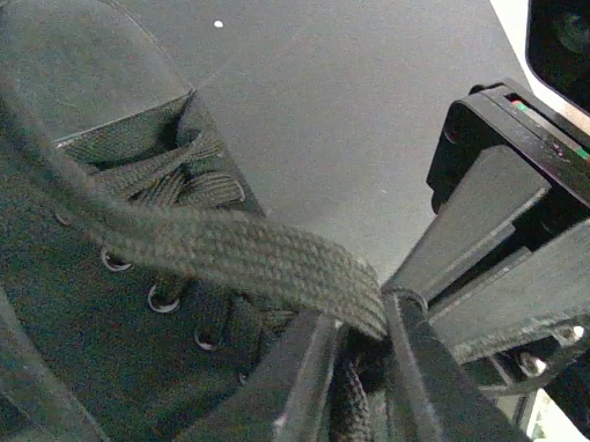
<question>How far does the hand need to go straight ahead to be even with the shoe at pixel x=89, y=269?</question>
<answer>2 centimetres</answer>
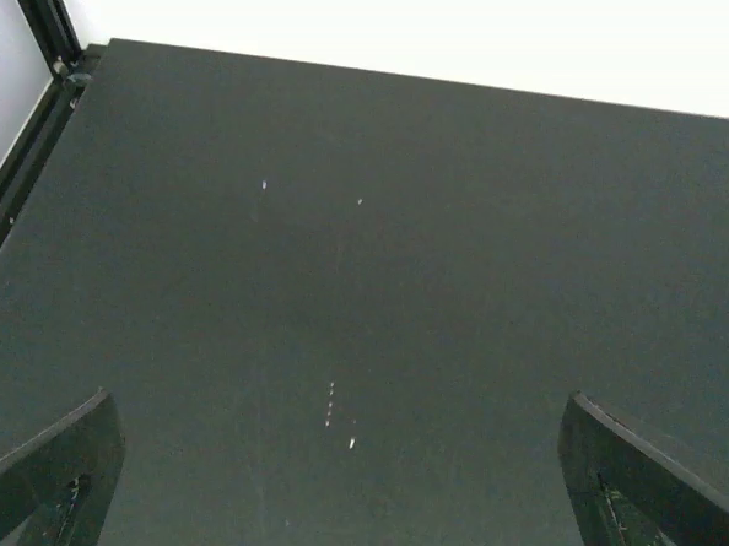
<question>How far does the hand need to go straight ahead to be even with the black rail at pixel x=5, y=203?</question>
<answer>31 centimetres</answer>
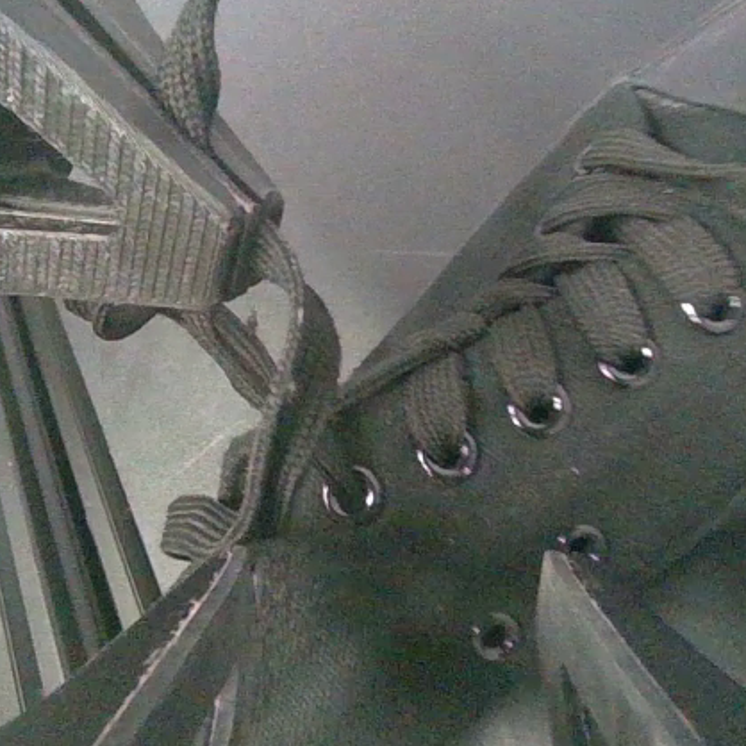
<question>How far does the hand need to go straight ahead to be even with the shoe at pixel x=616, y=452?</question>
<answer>2 centimetres</answer>
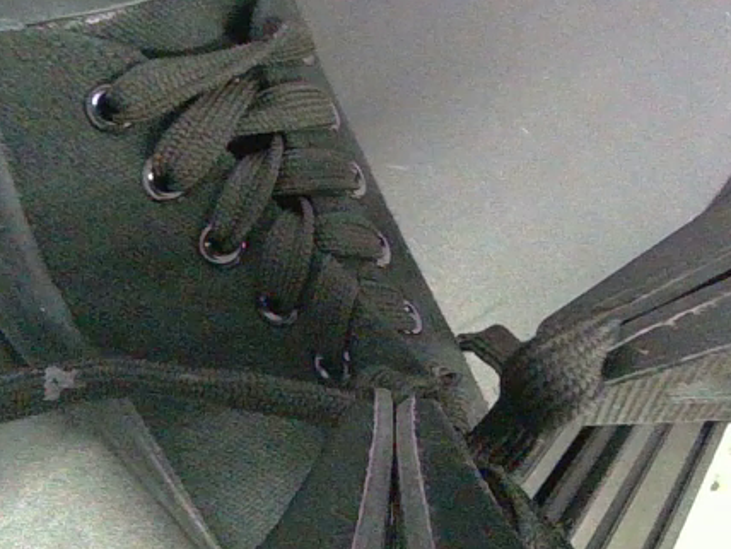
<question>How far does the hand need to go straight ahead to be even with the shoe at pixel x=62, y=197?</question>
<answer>4 centimetres</answer>
